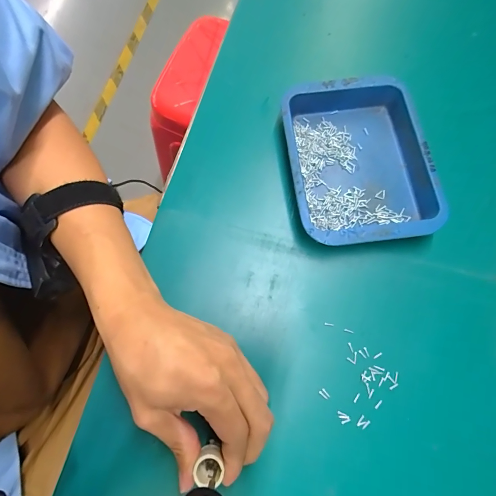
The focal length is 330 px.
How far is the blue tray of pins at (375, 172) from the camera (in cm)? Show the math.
Edge pixels: (349, 78), (378, 241)
Real span ≈ 14.6 cm
Span in pixels = √((378 − 349)² + (241 − 78)²) = 166 px
Distance = focal length × real span / span in pixels = 330 × 14.6 / 166 = 29.0 cm
